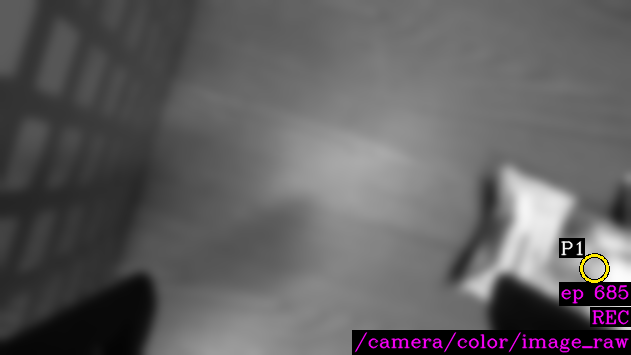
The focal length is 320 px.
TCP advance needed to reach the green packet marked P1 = 15.3 centimeters
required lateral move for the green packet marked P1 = right
